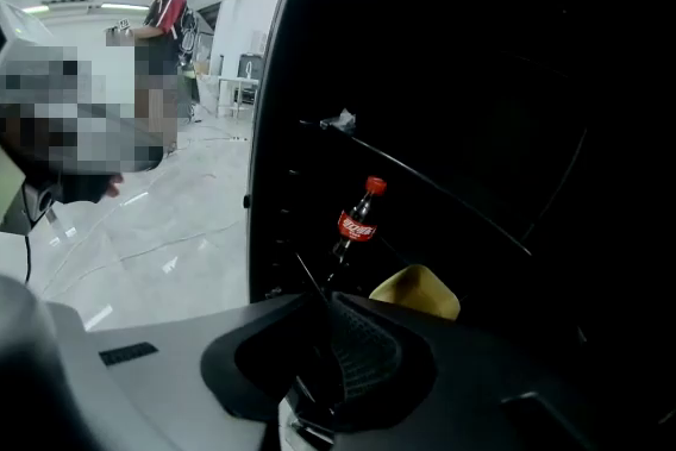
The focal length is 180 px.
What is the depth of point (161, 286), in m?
0.555
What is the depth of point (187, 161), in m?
1.448
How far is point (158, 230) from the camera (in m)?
0.769
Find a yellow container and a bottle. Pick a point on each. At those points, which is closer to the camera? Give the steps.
Yellow container: pixel (413, 288), depth ≈ 28.2 cm
Bottle: pixel (356, 229), depth ≈ 25.5 cm
Comparison: 25.5 < 28.2
Answer: bottle
